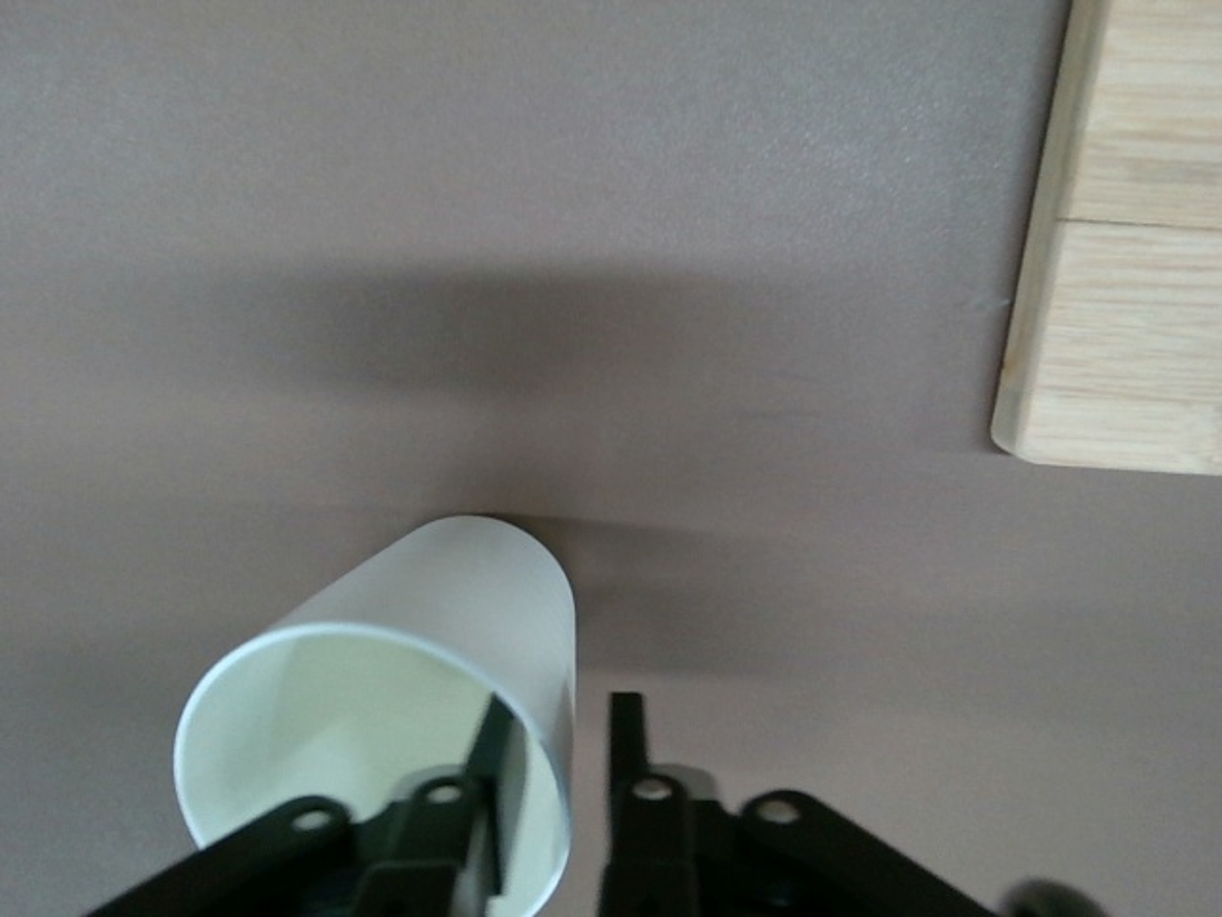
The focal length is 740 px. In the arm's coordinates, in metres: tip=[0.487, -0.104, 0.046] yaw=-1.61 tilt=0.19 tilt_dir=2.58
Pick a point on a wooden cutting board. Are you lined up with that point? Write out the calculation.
Wooden cutting board: pixel (1114, 352)
Going straight down, the gripper lands at: (566, 730)
Offset right in the image: about 0.123 m
Offset up in the image: about 0.079 m
Image right, in the arm's axes = (cos(yaw), sin(yaw)) = (cos(-1.61), sin(-1.61)) = (-0.039, -0.999)
Image up, in the arm's axes = (-sin(yaw), cos(yaw)) = (0.999, -0.039)
Move = offset right * image right + offset up * image up = 0.123 * (-0.039, -0.999) + 0.079 * (0.999, -0.039) = (0.074, -0.126) m
Goal = tip + move = (0.487, -0.104) + (0.074, -0.126) = (0.561, -0.230) m
Distance to move = sqrt(0.074^2 + (-0.126)^2) = 0.146 m
Lined up (within 0.02 m)? 0.146 >= 0.02, so no
